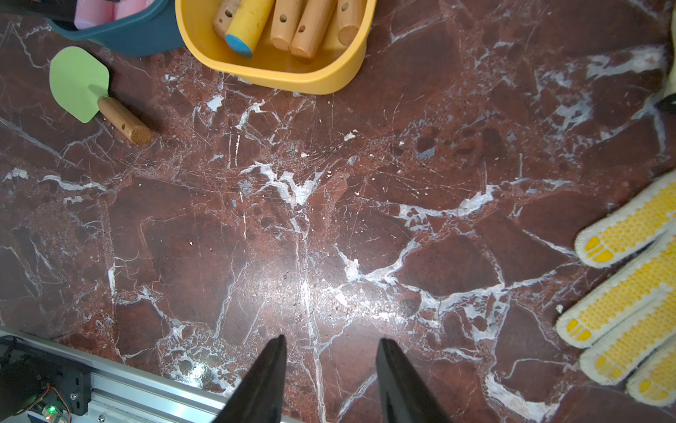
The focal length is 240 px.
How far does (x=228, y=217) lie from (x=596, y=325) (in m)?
0.37

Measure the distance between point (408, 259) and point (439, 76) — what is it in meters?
0.16

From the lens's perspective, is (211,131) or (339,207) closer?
(339,207)

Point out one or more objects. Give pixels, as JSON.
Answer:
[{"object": "dotted glove", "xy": [621, 293]}]

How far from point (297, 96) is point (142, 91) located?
199 millimetres

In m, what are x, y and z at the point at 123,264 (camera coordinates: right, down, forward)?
(-0.278, 0.065, 0.319)

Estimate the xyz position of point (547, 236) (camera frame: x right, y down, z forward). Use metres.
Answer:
(0.194, 0.020, 0.212)

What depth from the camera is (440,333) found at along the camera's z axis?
0.783ft

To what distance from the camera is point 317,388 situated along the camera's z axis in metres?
0.27

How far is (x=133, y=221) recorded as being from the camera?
30.8 cm

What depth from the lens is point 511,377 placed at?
22.8 cm

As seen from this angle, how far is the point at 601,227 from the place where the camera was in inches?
7.76

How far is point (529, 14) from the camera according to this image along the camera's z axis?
200mm

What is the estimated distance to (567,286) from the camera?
0.21 meters

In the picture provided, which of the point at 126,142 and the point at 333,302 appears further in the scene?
the point at 126,142

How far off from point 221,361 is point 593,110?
0.45 meters

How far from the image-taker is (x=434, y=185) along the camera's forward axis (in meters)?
0.23

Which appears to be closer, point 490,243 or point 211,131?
point 490,243
